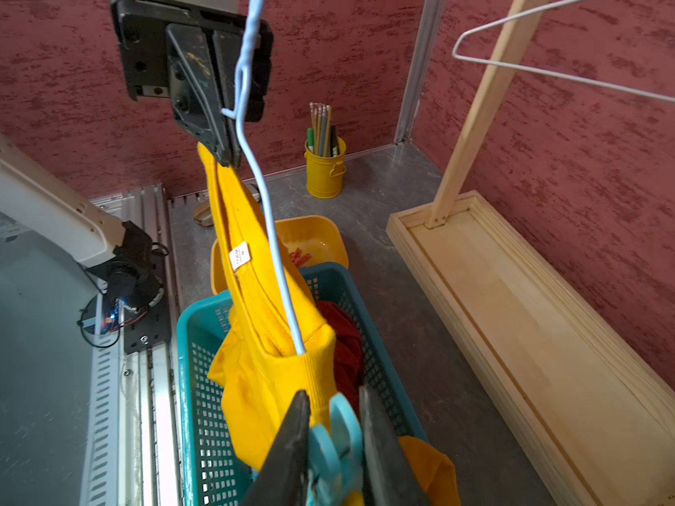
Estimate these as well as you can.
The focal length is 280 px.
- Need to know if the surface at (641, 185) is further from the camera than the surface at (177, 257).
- No
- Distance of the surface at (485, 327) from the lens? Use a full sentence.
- The camera sees the surface at (485, 327) at a depth of 0.534 metres.
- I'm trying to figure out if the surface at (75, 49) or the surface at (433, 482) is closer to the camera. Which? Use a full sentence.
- Looking at the surface at (75, 49) and the surface at (433, 482), what sits nearer the lens is the surface at (433, 482).
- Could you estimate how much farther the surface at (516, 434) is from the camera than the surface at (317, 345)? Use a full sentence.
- From the camera, the surface at (516, 434) is more distant than the surface at (317, 345) by 0.293 metres.
